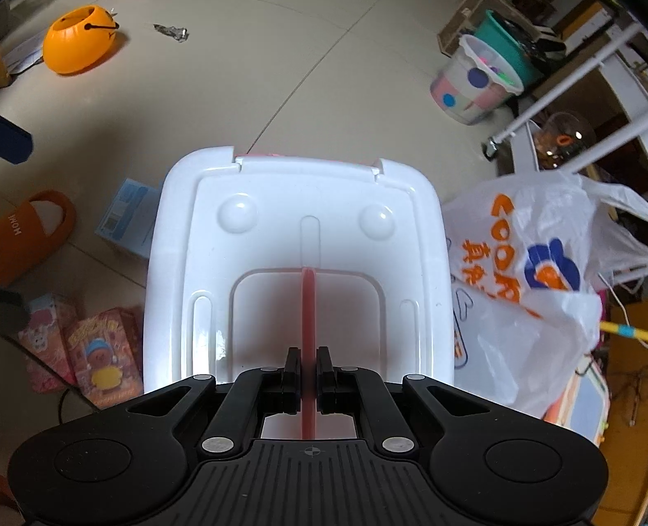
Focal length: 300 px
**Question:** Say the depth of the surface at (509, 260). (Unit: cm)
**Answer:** ~34.7 centimetres

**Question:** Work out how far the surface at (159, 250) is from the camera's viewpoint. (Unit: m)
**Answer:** ~0.148 metres

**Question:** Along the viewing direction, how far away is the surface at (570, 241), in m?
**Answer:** ~0.301 metres

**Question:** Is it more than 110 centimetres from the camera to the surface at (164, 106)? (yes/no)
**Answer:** No

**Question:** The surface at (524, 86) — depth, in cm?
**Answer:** ~58.7 centimetres

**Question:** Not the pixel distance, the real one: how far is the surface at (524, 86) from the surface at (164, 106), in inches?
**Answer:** ~33.5 inches

